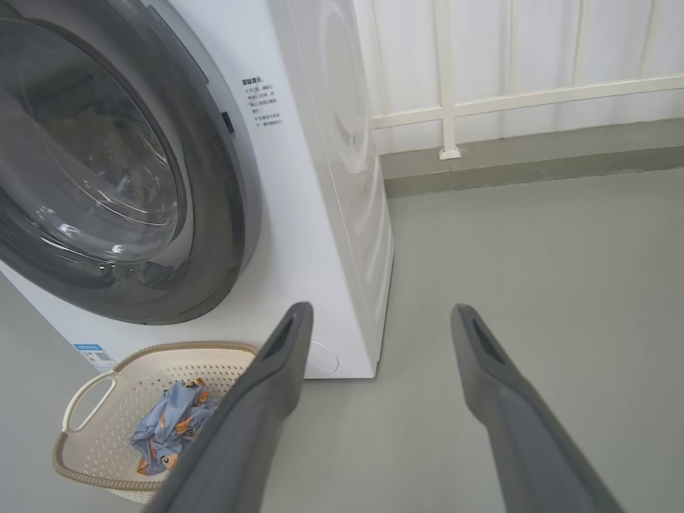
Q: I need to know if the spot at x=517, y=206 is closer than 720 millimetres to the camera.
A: no
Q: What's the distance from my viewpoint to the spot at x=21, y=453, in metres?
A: approx. 0.664 metres
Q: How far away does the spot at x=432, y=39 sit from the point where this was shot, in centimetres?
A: approx. 101.9 centimetres
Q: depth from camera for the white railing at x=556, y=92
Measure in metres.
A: approx. 1.010 metres
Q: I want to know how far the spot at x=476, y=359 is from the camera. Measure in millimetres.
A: approx. 81 millimetres
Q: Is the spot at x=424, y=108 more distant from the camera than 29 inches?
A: yes
